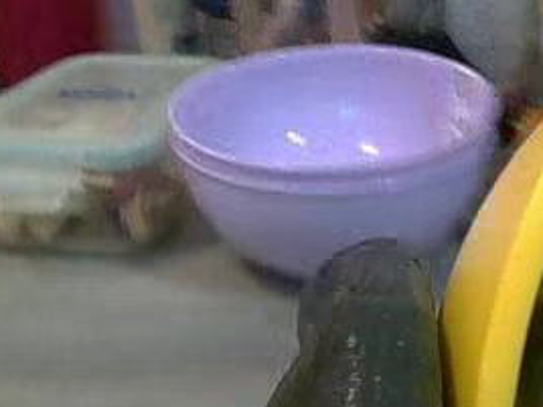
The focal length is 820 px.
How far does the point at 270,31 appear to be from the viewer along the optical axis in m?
0.45

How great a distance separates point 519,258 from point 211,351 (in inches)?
10.13

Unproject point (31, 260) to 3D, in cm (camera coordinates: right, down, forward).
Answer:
(-10.7, 2.6, 38.4)

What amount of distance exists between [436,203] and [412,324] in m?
0.25

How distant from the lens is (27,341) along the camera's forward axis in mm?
328

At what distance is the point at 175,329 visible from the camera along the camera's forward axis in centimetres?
32.6

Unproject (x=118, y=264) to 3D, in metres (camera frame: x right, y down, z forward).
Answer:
(-0.067, 0.027, 0.373)

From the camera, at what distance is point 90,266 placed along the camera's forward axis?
37.4 centimetres

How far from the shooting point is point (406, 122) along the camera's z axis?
15.18 inches

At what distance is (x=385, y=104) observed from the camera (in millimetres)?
392

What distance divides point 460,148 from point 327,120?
10.8cm

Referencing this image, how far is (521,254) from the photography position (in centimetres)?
6.2

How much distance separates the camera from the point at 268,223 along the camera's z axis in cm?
32.9

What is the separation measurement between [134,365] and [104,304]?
45mm

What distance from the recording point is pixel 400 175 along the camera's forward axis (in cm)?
29.8

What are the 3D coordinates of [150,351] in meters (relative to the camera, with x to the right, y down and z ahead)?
(-0.045, 0.055, 0.314)
